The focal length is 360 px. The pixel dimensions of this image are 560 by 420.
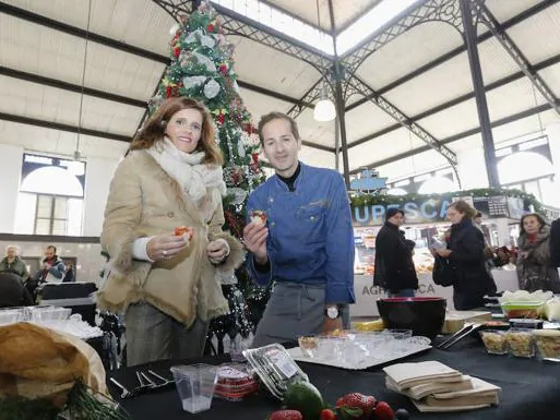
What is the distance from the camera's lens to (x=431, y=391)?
0.58m

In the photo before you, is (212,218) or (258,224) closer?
(258,224)

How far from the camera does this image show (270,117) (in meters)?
1.63

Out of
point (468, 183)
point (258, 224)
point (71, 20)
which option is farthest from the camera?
point (468, 183)

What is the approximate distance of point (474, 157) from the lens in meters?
15.3

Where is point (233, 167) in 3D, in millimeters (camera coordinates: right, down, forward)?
(-477, -434, 3644)

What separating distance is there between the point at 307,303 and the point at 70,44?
1066 cm

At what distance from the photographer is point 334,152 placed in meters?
15.6

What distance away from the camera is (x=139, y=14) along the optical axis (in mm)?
8953

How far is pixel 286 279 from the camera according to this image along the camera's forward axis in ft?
5.11

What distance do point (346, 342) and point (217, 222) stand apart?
35.9 inches

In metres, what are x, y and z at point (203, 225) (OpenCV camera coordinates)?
(-0.33, 0.07, 1.53)

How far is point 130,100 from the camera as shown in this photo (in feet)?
36.9

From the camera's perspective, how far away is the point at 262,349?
800 millimetres

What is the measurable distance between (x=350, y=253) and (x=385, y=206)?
261 inches

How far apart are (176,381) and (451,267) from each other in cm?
331

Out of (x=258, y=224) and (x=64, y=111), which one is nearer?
(x=258, y=224)

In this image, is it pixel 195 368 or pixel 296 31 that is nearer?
pixel 195 368

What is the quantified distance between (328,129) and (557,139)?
8.39 meters

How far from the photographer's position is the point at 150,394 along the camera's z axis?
733mm

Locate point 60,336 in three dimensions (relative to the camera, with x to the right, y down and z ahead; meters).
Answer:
(-0.29, 0.17, 0.47)

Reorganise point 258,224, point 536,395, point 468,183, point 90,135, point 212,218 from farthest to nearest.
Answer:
point 468,183 > point 90,135 > point 212,218 > point 258,224 > point 536,395

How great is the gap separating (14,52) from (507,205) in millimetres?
12335
